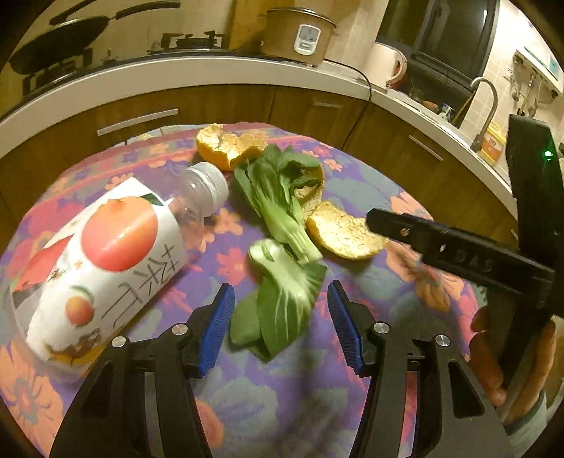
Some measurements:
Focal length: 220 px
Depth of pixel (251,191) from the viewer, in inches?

7

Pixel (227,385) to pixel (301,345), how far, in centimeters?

5

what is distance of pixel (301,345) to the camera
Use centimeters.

13

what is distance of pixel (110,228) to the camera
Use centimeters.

8

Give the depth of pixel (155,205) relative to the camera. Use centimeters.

10

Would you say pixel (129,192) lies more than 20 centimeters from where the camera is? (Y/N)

N

